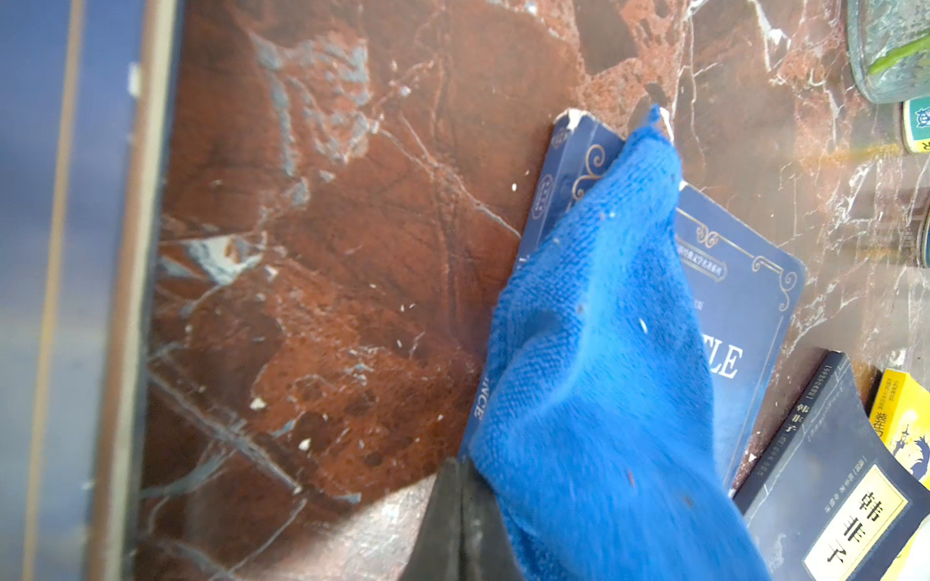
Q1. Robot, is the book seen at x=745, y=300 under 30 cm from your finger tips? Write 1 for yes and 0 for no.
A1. 1

